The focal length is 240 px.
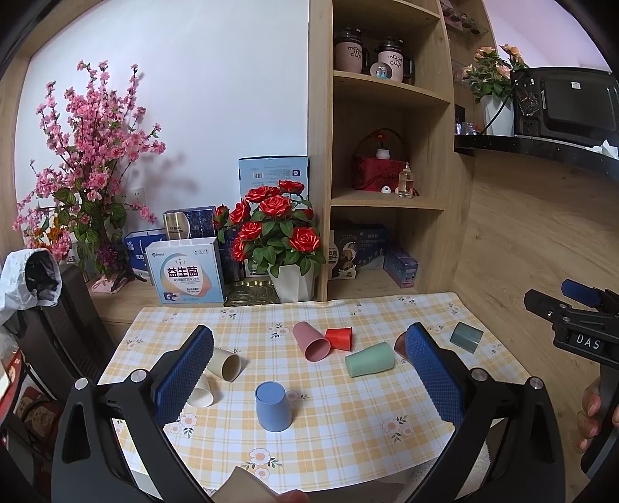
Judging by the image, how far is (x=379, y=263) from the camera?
1084 mm

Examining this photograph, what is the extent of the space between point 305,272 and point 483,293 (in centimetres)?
62.6

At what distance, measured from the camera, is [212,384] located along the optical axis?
0.474 metres

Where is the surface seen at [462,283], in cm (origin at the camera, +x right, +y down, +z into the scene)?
(59.8, 10.0, 77.8)

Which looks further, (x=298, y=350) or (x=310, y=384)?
(x=298, y=350)

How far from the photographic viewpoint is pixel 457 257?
2.609 ft

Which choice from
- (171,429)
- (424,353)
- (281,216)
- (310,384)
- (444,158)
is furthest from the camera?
(444,158)

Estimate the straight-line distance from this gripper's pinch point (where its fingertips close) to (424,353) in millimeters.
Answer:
66

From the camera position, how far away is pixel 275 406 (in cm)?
34.7

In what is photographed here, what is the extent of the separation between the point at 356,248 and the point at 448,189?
43.6 cm

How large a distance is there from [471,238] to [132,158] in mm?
1333

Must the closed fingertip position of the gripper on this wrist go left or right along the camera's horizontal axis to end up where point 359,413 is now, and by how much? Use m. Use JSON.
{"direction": "right", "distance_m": 0.110}

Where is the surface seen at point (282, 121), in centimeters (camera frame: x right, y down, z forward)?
(-10.5, -55.8, 86.3)

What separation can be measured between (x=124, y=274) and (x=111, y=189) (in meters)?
0.410

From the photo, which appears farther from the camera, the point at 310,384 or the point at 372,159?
the point at 372,159

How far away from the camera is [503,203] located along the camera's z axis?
1.792ft

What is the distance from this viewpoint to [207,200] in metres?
0.955

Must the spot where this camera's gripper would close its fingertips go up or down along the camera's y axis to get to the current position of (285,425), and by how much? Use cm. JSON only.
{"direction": "down", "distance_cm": 29.0}

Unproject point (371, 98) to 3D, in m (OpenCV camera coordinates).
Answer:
(0.230, -0.573, 0.698)

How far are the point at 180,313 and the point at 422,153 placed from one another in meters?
1.061

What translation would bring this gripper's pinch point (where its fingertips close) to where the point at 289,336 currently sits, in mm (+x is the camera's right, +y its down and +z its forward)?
(-53, 191, 521)

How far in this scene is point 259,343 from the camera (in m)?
0.620

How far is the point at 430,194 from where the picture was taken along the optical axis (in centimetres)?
77.5

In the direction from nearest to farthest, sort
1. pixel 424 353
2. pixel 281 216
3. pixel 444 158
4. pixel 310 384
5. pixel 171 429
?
1. pixel 424 353
2. pixel 171 429
3. pixel 310 384
4. pixel 281 216
5. pixel 444 158

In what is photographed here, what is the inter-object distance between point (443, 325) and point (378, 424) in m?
0.428

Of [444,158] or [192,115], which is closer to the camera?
[444,158]

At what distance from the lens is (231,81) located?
758mm
